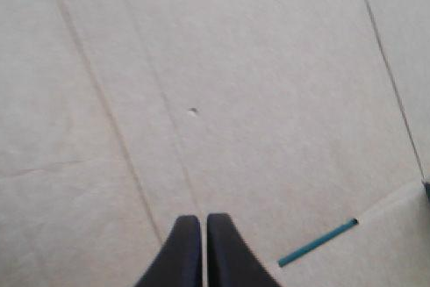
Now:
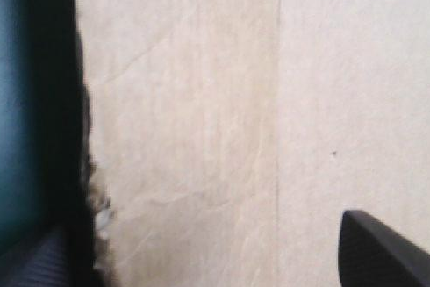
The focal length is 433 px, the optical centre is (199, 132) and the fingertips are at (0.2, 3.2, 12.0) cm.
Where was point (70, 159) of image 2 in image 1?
out of view
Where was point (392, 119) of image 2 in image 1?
[270, 61]
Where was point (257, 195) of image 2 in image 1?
[86, 161]
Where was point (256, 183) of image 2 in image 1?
[80, 152]
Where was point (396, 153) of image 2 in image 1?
[291, 91]
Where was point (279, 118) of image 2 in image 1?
[101, 92]
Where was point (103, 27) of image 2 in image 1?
out of view
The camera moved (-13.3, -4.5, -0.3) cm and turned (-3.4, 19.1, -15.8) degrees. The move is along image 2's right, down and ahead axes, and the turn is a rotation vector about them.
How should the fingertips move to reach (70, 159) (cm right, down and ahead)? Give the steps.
In image 1: out of view, so can't triangulate
Estimated depth: about 12.5 cm
Right of the camera = (x - centre x) * depth / focal length = (70 - 199) * 12.5 / 433 = -3.7 cm
Down from the camera = (y - centre y) * depth / focal length = (159 - 132) * 12.5 / 433 = 0.8 cm
Offset = (right, down, depth) - fingertips = (-3.7, 0.8, 12.5) - (0.2, 3.2, 12.0) = (-3.9, -2.4, 0.5) cm
Would closing now pinch that exact spot? no
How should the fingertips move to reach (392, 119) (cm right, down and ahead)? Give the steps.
In image 1: (270, 61)
Lens distortion: small
With the camera's turn undone = (270, 61) rotated by (3.4, -19.1, 15.8) degrees = (147, 37)
Disparity in x = 147 - 392 = -245 px
Pixels from centre = 147 - 199 = -52 px
Depth = (focal length * move right - pixels from centre * move ahead) / disparity = (433 * (-13.3) - (-52) * (-0.3)) / (-245) = (-5758.9 - 15.6) / (-245) = -5774.5 / (-245) = 23.6 cm
Right of the camera = (x - centre x) * depth / focal length = (392 - 199) * 23.6 / 433 = 10.5 cm
Down from the camera = (y - centre y) * depth / focal length = (119 - 132) * 23.6 / 433 = -0.7 cm
Offset = (right, down, depth) - fingertips = (10.5, -0.7, 23.6) - (0.2, 3.2, 12.0) = (10.3, -3.9, 11.6) cm
Would closing now pinch that exact spot? no
